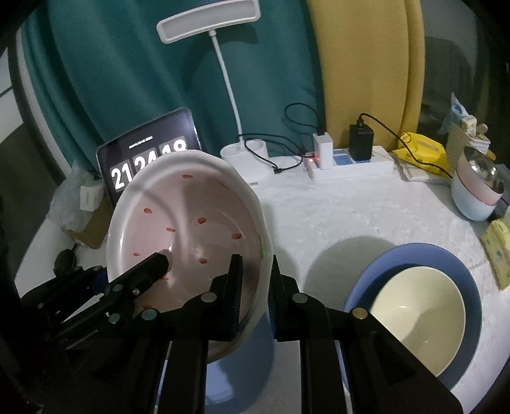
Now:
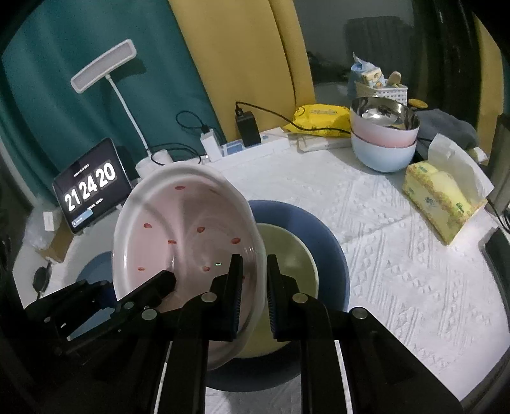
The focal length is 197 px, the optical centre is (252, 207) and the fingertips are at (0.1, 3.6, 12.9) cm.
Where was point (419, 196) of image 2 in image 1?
[492, 248]
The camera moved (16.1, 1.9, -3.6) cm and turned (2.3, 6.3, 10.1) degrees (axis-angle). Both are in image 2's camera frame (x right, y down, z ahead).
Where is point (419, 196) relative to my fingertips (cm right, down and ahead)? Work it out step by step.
Match in image 1: (492, 248)
Lens distortion: too large to triangulate
Estimated depth ≈ 19.6 cm
Right of the camera ≈ 22.8 cm
Down from the camera ≈ -1.6 cm
From the fingertips = (right, down, depth) - fingertips = (22.8, -1.6, 19.6) - (0.1, 3.6, 12.9) = (22.7, -5.2, 6.7) cm
Between the fingers? no
